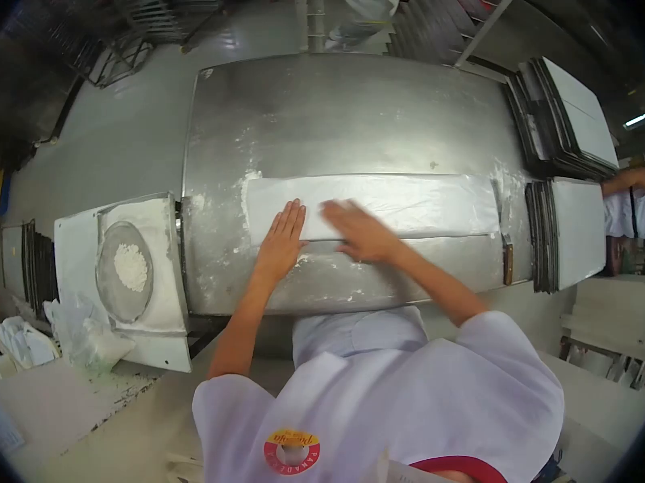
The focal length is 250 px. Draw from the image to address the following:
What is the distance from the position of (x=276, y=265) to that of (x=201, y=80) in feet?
1.90

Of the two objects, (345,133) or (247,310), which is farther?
(345,133)

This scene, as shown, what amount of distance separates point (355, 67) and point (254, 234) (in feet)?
1.61

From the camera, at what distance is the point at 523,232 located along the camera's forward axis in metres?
0.55

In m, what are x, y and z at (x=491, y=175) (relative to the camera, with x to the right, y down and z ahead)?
(0.469, -0.179, 0.548)

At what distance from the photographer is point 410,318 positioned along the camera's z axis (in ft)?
1.75

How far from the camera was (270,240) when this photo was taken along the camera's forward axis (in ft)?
1.62

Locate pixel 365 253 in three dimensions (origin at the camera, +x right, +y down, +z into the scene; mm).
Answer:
(87, 24, 499)

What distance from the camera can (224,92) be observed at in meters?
0.54

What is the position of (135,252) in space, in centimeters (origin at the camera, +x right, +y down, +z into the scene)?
(-46.7, 3.0, 48.7)

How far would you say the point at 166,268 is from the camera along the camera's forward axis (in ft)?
1.66

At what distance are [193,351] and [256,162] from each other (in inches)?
22.83

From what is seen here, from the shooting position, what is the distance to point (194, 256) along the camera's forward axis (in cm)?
52.1

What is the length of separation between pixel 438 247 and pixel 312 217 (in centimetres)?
30.3

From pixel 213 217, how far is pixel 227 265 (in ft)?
0.38

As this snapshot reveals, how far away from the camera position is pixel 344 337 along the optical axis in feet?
1.58

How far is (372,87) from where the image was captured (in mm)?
521

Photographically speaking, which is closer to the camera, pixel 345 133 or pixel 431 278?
pixel 431 278

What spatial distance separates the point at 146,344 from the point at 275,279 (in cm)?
41.9

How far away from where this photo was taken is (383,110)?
1.745 ft

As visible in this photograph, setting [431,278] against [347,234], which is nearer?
[431,278]
